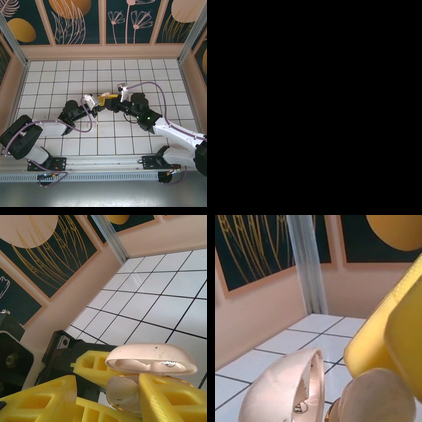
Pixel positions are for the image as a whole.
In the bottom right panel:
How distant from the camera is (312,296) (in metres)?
0.86

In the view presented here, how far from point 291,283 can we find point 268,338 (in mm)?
153

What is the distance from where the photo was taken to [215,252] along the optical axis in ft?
2.15

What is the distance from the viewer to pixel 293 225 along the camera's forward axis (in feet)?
2.65

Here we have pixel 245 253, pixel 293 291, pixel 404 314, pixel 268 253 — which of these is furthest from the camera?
pixel 293 291

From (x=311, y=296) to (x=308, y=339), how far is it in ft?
0.66

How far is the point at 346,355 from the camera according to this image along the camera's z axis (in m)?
0.08

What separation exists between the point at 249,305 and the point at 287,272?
0.14 m

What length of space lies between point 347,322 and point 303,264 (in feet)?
0.65

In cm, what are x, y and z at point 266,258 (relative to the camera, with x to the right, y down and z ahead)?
(-11.0, -12.9, 75.7)

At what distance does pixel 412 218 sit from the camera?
2.189 feet

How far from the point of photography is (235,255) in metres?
0.69

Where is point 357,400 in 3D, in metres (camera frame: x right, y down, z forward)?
(0.008, 0.016, 0.064)

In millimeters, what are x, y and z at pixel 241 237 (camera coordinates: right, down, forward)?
(-150, -159, 700)

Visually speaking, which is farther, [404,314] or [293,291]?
[293,291]

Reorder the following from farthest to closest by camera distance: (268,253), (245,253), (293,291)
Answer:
(293,291)
(268,253)
(245,253)

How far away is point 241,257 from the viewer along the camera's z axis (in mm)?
703

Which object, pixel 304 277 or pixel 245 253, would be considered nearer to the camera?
pixel 245 253

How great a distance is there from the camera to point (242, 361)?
63.4cm

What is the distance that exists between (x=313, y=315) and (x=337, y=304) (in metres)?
0.08

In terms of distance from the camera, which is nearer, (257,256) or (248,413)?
(248,413)

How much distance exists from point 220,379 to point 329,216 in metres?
0.43

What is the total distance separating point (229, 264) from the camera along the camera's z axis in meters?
0.68
